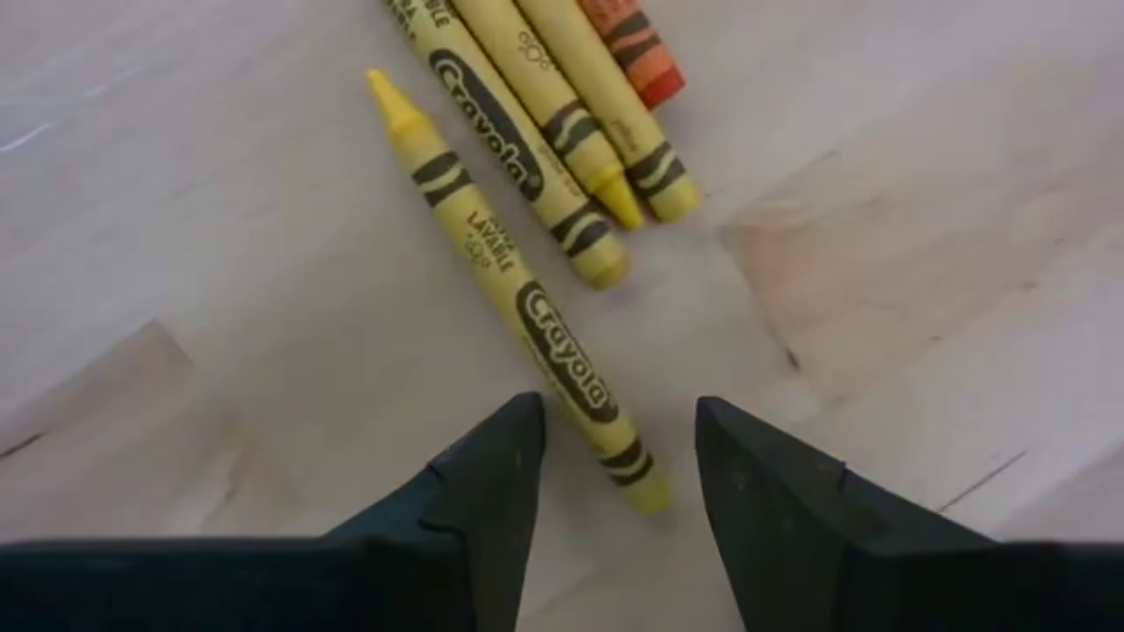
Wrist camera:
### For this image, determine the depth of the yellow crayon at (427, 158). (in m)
Depth: 0.093 meters.

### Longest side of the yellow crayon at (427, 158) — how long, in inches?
I'd guess 3.7 inches.

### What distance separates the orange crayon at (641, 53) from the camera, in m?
Looks like 0.094 meters.

